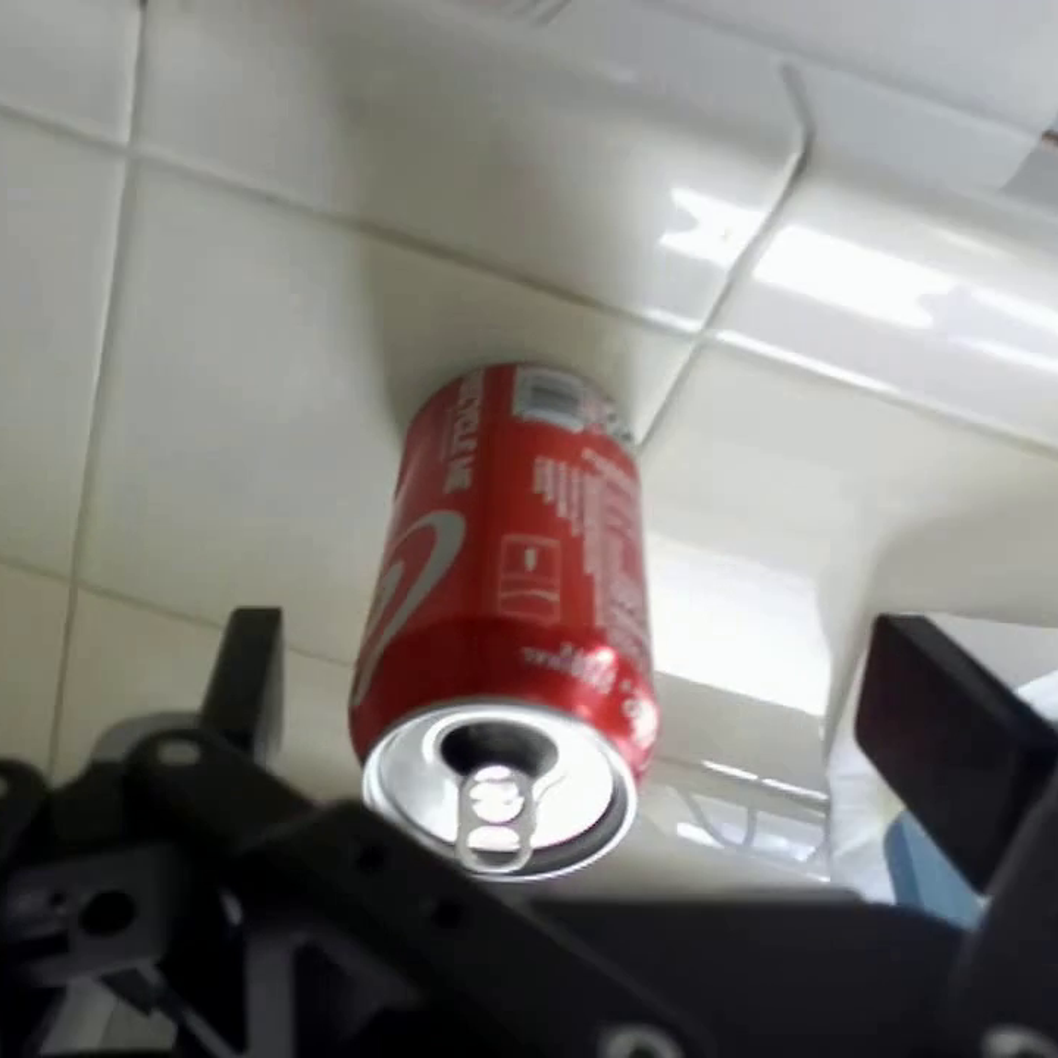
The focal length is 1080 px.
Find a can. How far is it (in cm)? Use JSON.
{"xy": [500, 707], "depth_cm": 20.2}
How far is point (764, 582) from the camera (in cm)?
32.4
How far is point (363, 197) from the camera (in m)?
0.268
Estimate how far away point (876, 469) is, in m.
0.295
